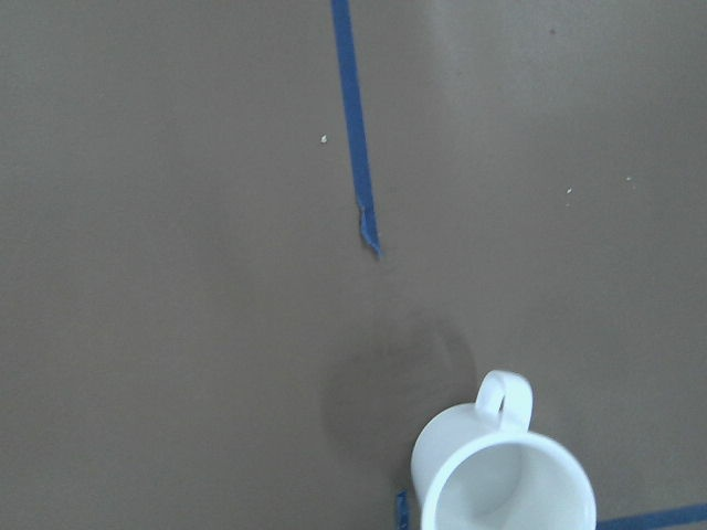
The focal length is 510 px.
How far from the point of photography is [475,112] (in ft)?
0.926

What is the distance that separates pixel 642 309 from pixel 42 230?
324 mm

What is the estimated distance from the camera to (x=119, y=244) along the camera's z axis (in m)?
0.268

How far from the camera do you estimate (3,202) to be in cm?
26.5

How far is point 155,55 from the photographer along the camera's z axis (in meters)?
0.273

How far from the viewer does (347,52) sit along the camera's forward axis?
27.9cm

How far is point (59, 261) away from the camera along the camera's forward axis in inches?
10.47

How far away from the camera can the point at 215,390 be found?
0.269 meters

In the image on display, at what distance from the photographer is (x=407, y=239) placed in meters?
0.278

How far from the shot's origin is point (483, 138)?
282 mm

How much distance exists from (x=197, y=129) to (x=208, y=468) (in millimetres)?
178

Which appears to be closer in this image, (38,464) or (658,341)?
(38,464)

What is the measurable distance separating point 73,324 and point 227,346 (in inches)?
3.13

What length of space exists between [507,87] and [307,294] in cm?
15.8

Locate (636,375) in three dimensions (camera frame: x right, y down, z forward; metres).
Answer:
(0.156, 0.060, 0.283)

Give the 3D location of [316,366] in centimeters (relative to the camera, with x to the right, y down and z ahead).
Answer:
(-2.0, 5.2, 27.2)

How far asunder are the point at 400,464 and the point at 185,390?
12.0 cm

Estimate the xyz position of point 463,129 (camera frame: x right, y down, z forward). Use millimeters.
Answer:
(60, -76, 281)

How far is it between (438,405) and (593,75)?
0.663 ft
